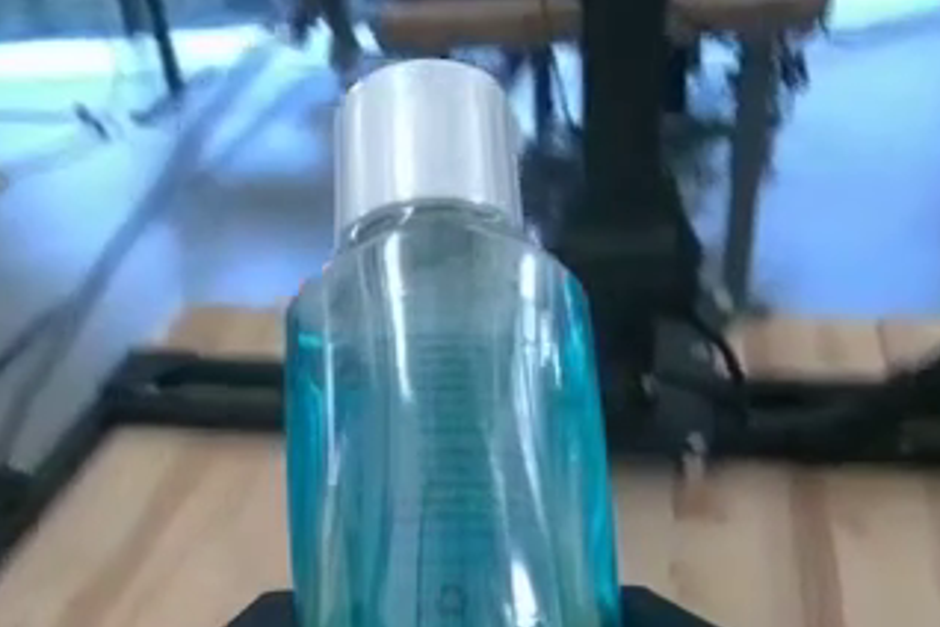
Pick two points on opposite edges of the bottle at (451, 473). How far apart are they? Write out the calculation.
Real span: about 3.4 cm
Edges: (287, 476), (607, 471)
Apparent span = sqrt((607 - 287)^2 + (476 - 471)^2) = 320 px
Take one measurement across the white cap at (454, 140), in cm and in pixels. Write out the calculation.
Real span: about 2.2 cm
Edges: (338, 147), (518, 137)
Apparent span = sqrt((518 - 338)^2 + (147 - 137)^2) = 180 px
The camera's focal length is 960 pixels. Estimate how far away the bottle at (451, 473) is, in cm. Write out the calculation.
Distance from the camera = focal length * real span / apparent span = 960 * 3.4 / 320 = 10.2 cm
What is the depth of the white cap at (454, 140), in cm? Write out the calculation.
Distance from the camera = focal length * real span / apparent span = 960 * 2.2 / 180 = 11.7 cm
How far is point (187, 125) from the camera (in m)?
4.355
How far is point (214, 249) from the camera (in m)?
3.154
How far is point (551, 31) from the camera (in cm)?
167.7
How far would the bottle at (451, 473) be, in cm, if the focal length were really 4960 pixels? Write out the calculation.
Distance from the camera = focal length * real span / apparent span = 4960 * 3.4 / 320 = 52.7 cm
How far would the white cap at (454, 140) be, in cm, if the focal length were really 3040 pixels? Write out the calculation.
Distance from the camera = focal length * real span / apparent span = 3040 * 2.2 / 180 = 37.2 cm
